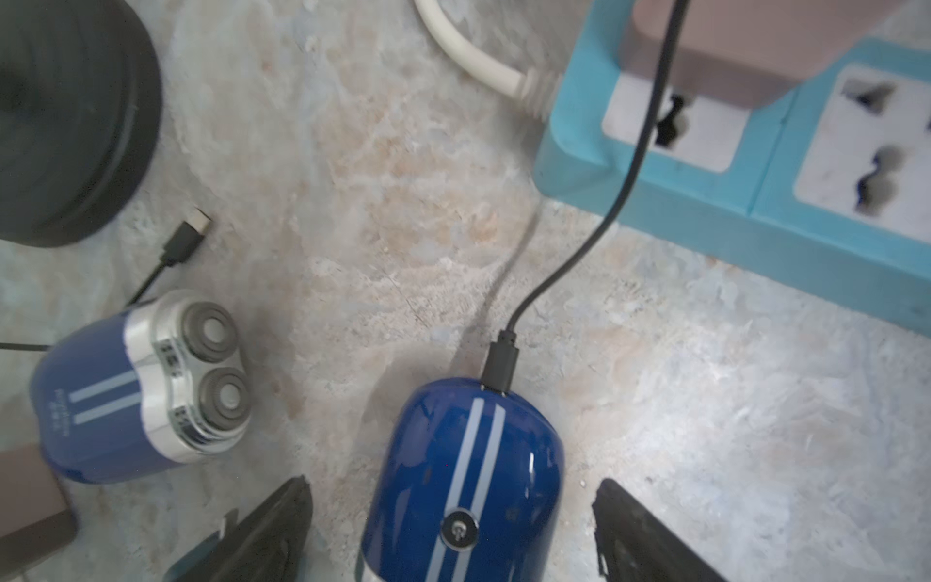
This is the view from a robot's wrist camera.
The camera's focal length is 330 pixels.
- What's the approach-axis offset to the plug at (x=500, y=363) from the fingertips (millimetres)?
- 19 millimetres.
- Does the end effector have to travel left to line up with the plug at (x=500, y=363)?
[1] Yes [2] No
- [2] No
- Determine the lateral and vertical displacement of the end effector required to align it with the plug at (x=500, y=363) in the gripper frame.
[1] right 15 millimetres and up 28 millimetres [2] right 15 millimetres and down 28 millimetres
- [1] right 15 millimetres and up 28 millimetres
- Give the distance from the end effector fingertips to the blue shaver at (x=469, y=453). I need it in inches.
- 0.7 inches.
